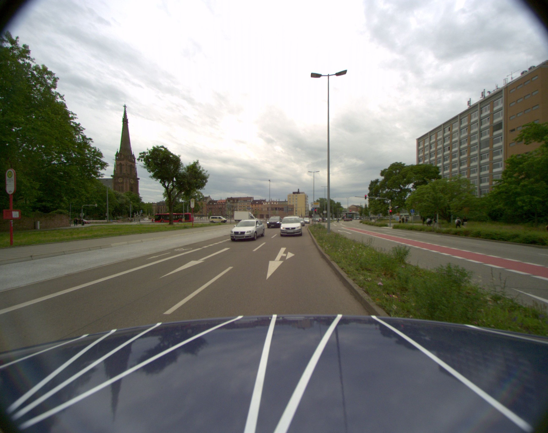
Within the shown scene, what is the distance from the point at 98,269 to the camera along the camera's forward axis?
6.81 meters

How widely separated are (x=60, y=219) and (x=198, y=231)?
30.3 meters

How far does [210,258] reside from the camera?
835 cm

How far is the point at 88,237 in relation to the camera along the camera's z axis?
42.1 ft

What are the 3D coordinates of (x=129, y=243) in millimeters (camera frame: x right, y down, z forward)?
(-8946, 1497, 11794)

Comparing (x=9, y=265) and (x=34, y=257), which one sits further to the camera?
(x=34, y=257)

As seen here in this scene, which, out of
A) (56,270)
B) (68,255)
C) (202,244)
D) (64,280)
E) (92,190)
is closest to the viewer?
(64,280)

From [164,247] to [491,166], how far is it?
86143 mm

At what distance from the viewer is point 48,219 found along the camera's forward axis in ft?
94.8

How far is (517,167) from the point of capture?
19108 mm

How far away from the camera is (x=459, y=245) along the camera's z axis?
1253 cm

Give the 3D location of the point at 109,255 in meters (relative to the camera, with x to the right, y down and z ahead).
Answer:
(-7.85, 1.73, 9.12)

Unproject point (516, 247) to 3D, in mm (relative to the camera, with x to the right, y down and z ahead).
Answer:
(14996, 1817, 11972)

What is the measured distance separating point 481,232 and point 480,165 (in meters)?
67.7

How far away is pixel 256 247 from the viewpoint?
10756mm

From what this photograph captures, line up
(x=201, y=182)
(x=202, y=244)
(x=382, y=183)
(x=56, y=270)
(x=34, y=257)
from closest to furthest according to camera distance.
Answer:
(x=56, y=270)
(x=34, y=257)
(x=202, y=244)
(x=201, y=182)
(x=382, y=183)

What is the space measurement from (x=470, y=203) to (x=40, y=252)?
43645mm

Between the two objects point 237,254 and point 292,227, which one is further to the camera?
point 292,227

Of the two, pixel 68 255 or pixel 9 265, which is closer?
pixel 9 265

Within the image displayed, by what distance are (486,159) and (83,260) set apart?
9088 centimetres

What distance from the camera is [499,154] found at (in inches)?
2175

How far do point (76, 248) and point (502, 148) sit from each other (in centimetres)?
8886

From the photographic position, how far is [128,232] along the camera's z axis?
16978 millimetres
